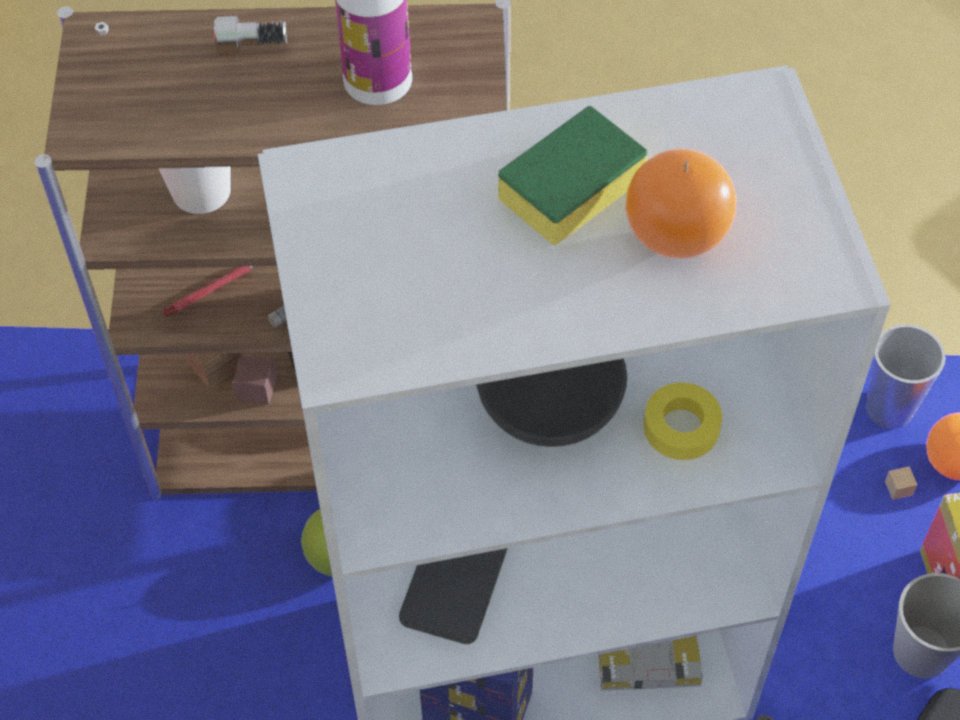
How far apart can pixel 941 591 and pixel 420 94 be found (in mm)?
748

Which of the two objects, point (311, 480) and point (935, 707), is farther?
point (311, 480)

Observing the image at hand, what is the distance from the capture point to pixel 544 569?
5.158 ft

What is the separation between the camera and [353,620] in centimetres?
154.6

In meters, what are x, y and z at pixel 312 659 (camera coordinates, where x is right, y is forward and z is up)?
(-0.173, 1.793, -0.310)

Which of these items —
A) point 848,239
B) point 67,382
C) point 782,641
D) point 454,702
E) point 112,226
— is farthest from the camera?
point 67,382

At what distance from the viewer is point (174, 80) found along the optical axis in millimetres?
1471

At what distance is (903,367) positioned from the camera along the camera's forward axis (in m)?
1.929

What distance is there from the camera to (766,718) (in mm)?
1752

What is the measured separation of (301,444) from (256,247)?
1.376 ft

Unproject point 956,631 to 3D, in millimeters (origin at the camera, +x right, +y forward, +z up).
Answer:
(486, 1769, -277)

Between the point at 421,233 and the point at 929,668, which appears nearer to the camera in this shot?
the point at 421,233

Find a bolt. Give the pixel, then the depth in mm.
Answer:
[246, 34], 1468 mm

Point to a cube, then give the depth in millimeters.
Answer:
(901, 483), 1875 millimeters

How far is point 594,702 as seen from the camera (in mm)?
1757

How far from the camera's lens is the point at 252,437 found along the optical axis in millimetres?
1924

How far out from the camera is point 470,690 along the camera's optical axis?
1626 millimetres

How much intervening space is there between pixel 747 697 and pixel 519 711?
229mm

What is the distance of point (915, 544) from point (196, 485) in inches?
30.68
